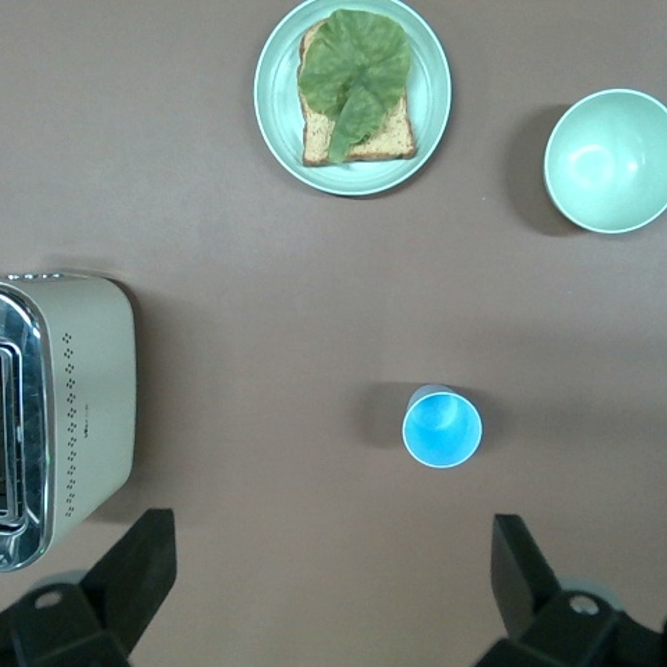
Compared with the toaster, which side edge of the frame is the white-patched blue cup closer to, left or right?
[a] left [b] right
b
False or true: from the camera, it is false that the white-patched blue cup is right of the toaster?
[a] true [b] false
b
